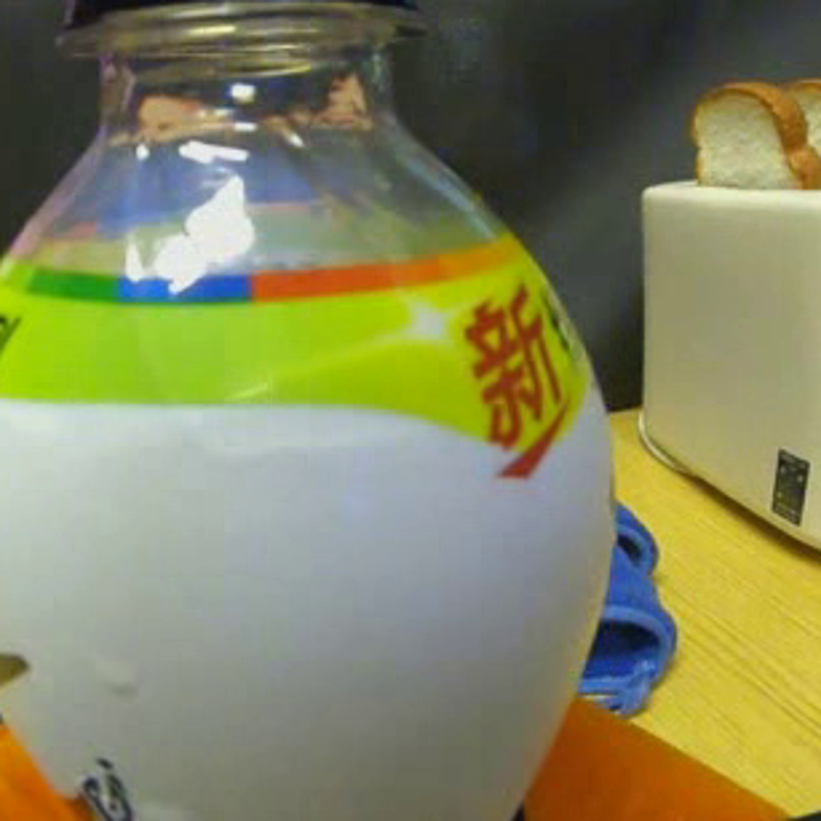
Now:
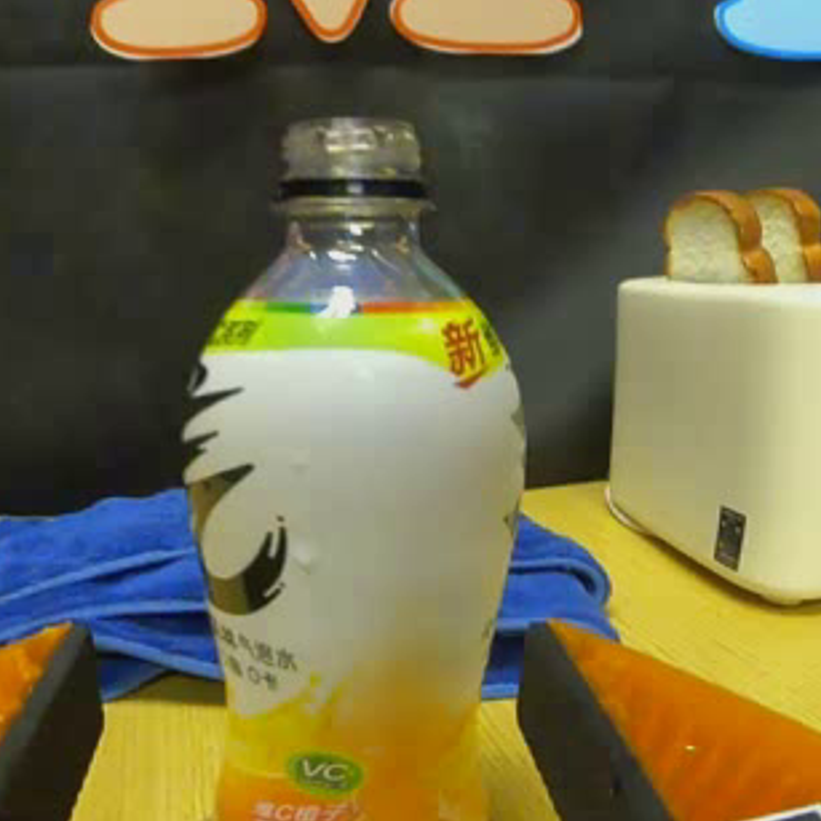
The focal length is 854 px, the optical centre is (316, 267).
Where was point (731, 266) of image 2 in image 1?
[773, 168]
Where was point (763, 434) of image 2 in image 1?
out of view
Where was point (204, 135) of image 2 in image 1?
hidden
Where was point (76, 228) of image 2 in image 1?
[36, 169]
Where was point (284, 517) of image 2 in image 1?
moved
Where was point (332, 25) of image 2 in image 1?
out of view
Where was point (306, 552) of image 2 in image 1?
moved
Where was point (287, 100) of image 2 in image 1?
hidden
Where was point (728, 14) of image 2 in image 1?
out of view
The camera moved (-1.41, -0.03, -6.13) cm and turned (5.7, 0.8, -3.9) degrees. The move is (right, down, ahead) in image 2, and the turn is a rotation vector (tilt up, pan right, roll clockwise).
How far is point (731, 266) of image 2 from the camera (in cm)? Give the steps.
Match in image 1: (773, 168)
Lens distortion: too large to triangulate
Estimated depth ~ 44.7 cm
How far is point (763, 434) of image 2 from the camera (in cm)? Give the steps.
Match in image 1: out of view, so can't triangulate
Estimated depth ~ 37.1 cm
